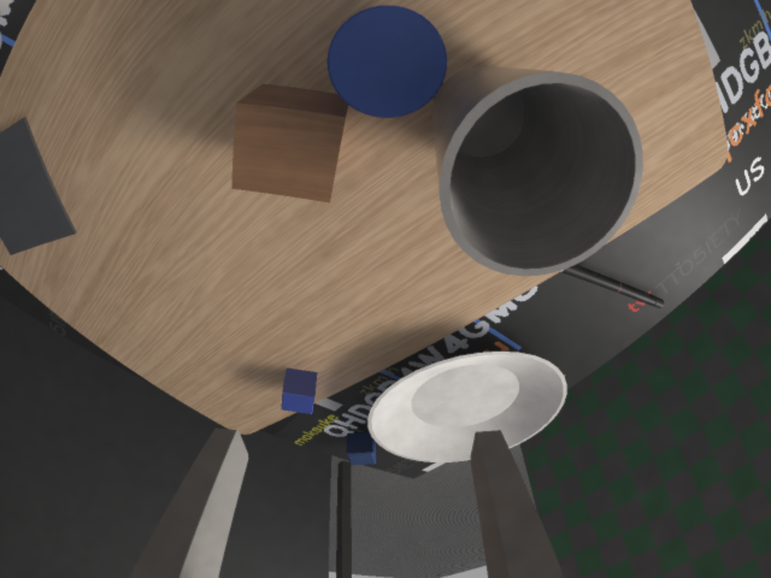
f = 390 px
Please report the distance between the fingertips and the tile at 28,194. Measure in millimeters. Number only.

247

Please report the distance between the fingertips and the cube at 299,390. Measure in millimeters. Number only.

176

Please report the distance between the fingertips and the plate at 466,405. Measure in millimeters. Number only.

232

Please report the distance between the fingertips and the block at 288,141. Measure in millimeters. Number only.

105

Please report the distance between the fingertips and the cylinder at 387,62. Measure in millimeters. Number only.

112

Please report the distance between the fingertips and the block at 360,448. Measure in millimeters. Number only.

247

